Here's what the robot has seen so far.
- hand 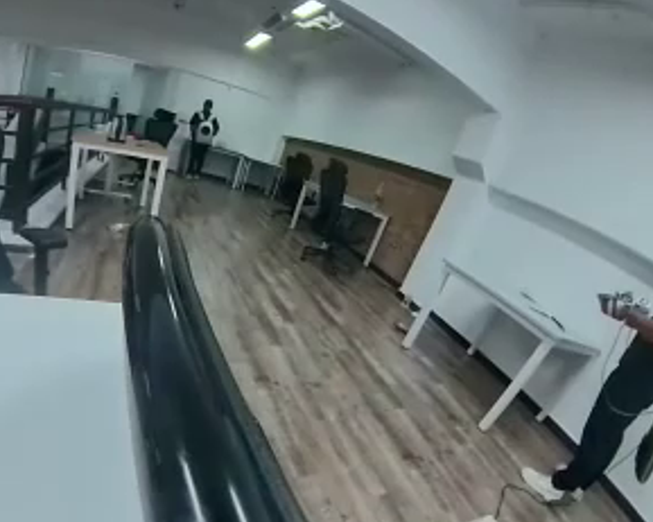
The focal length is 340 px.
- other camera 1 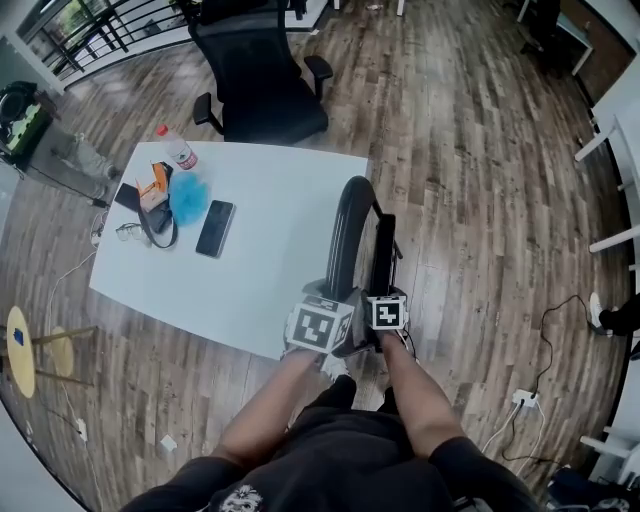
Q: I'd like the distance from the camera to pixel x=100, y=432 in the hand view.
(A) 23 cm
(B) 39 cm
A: (A)
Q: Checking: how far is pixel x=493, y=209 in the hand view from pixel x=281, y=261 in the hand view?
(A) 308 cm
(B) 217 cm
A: (B)
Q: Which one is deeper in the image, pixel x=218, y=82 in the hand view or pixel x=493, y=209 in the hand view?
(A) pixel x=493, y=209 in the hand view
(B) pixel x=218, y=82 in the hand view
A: (B)
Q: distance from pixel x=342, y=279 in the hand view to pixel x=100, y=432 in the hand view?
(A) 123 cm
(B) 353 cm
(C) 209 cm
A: (B)
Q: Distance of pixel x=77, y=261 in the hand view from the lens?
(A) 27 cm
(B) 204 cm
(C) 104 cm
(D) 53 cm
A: (B)
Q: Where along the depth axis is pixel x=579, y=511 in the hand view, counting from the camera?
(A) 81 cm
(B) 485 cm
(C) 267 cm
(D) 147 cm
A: (D)
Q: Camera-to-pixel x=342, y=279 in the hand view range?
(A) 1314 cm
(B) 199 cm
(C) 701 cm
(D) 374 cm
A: (D)
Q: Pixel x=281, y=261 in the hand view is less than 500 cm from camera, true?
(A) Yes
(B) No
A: (A)
